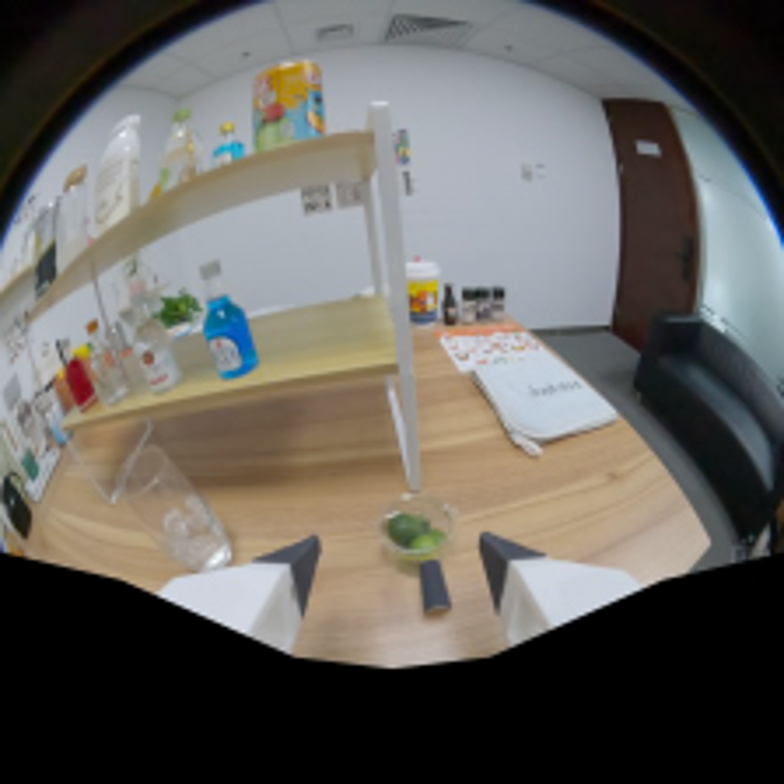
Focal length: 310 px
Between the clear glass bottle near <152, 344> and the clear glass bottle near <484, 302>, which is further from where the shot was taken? the clear glass bottle near <484, 302>
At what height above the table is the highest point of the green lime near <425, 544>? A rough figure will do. roughly 0.05 m
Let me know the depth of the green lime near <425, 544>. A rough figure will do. roughly 0.22 m
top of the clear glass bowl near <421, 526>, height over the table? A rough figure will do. roughly 0.05 m
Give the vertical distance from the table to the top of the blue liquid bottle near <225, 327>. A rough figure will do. roughly 0.24 m
